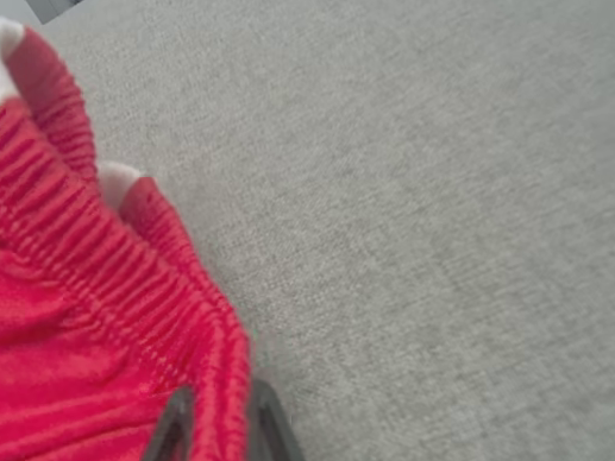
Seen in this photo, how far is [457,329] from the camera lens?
0.101 meters

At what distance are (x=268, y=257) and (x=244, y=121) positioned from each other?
0.051m

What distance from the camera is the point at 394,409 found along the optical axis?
0.094m

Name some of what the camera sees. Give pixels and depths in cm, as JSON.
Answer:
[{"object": "gathered red hem", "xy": [217, 431], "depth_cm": 8.1}]

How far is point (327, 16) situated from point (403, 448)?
13.4cm

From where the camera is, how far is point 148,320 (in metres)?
0.110

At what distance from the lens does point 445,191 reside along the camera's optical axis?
0.401 feet

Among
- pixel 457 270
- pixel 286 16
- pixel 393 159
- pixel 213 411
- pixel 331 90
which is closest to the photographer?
pixel 213 411

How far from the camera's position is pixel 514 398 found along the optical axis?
90mm

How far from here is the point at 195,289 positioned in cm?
11.2

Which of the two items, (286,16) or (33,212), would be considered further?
(286,16)

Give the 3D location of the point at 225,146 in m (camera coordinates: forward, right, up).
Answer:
(0.157, -0.022, 0.021)

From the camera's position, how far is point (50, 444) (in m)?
0.101

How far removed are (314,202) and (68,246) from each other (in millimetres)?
53

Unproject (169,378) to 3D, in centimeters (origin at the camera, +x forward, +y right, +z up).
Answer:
(10.9, -2.6, -2.8)

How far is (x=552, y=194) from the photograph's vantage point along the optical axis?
0.114 m

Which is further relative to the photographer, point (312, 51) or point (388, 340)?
point (312, 51)
